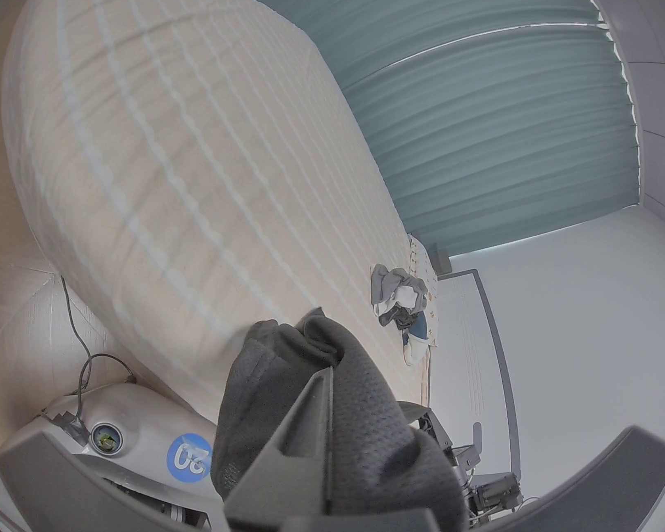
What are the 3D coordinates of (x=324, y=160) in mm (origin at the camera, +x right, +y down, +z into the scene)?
(-26, -320, 605)

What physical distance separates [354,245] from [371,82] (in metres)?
1.449

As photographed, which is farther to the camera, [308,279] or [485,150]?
[485,150]

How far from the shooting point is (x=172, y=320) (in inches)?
7.66

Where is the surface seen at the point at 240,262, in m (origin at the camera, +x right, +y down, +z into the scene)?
(-0.129, -0.004, 0.286)

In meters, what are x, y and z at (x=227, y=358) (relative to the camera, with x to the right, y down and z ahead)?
(-0.128, 0.113, 0.232)

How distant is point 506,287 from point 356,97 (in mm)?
1788

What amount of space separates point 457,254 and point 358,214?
5.074 feet

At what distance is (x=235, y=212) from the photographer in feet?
0.968

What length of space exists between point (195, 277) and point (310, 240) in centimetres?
26.1

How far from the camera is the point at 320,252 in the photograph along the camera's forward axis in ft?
1.545

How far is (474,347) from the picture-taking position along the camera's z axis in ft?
3.430

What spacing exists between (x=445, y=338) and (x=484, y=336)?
239 millimetres

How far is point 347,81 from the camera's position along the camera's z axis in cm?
128.1

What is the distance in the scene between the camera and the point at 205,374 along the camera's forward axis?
21.1cm

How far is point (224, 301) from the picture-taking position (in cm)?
25.1

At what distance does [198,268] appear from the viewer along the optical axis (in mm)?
230

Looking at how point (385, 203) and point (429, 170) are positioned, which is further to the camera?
point (429, 170)

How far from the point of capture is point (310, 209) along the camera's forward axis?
0.477 m

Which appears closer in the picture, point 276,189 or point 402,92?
point 276,189

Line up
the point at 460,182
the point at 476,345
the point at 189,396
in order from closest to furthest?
the point at 189,396
the point at 476,345
the point at 460,182

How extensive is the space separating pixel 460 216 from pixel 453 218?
66 millimetres

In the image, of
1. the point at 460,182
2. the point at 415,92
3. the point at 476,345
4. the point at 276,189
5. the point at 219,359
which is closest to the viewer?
the point at 219,359
